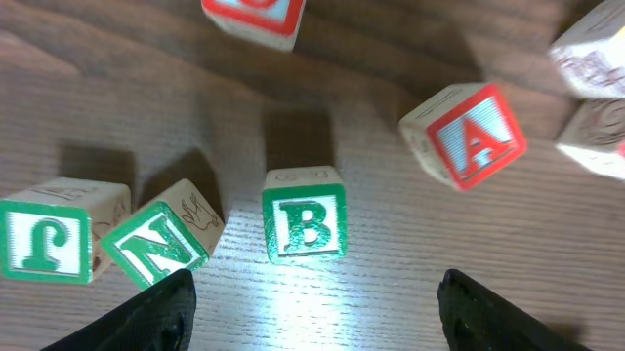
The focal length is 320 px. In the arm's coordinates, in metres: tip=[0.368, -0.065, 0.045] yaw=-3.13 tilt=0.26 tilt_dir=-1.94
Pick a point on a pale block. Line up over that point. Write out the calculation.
Pale block: at (591, 141)
Where the gripper would land: (305, 252)
Offset right in the picture ≈ 0.120 m
Offset up in the picture ≈ 0.042 m
Picture right, in the arm's axes = (cos(yaw), sin(yaw)) = (cos(-3.13), sin(-3.13)) = (-1.000, -0.012)
Picture up, in the arm's axes = (-sin(yaw), cos(yaw)) = (0.012, -1.000)
Move = offset right × picture right + offset up × picture up = 0.120 × (-1.000, -0.012) + 0.042 × (0.012, -1.000) = (-0.119, -0.043) m
Goal = tip + move = (0.368, -0.065) + (-0.119, -0.043) = (0.249, -0.108) m
Length of the move = √((-0.119)² + (-0.043)²) = 0.127 m
Lined up already (within 0.02 m)? 0.127 ≥ 0.02, so no
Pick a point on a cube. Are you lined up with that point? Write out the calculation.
Cube: at (163, 242)
Where the gripper would land: (305, 252)
Offset right in the picture ≈ -0.051 m
Offset up in the picture ≈ 0.006 m
Picture right, in the arm's axes = (cos(yaw), sin(yaw)) = (cos(-3.13), sin(-3.13)) = (-1.000, -0.012)
Picture up, in the arm's axes = (-sin(yaw), cos(yaw)) = (0.012, -1.000)
Move = offset right × picture right + offset up × picture up = -0.051 × (-1.000, -0.012) + 0.006 × (0.012, -1.000) = (0.051, -0.005) m
Goal = tip + move = (0.368, -0.065) + (0.051, -0.005) = (0.419, -0.070) m
Length of the move = √(0.051² + (-0.005)²) = 0.051 m
Lined up (within 0.02 m)? 0.051 ≥ 0.02, so no
